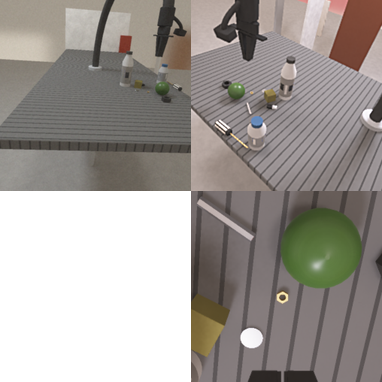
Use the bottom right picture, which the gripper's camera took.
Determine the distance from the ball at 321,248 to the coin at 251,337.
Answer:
12.4 cm
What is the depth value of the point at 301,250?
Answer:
20.1 cm
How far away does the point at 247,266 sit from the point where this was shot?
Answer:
25.9 cm
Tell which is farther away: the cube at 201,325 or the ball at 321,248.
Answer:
the cube
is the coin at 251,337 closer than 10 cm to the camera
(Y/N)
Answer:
N
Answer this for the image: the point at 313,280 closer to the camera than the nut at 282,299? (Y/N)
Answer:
Y
